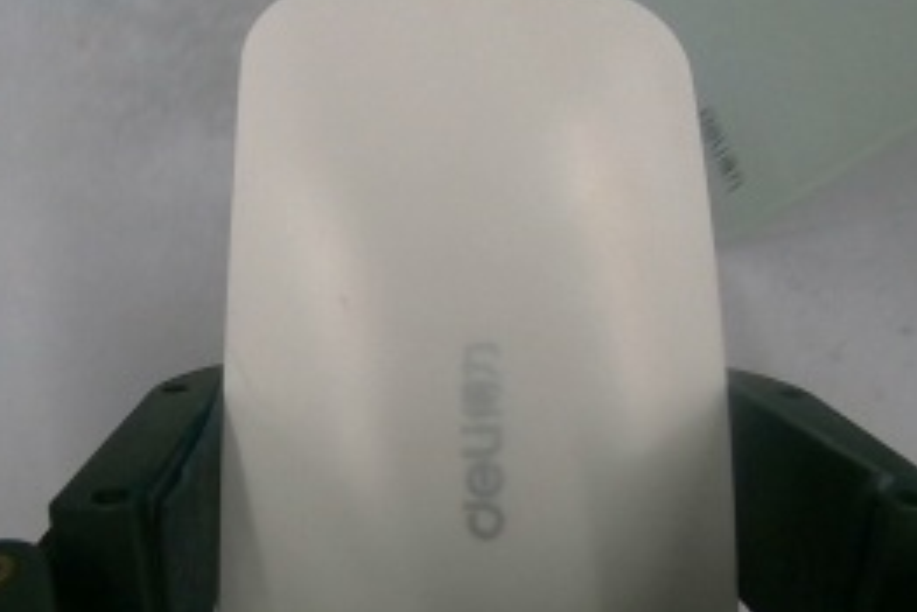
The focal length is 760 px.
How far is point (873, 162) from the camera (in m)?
0.21
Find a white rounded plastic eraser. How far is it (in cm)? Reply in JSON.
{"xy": [481, 599], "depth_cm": 8.6}
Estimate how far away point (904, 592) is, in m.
0.07
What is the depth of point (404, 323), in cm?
8.8
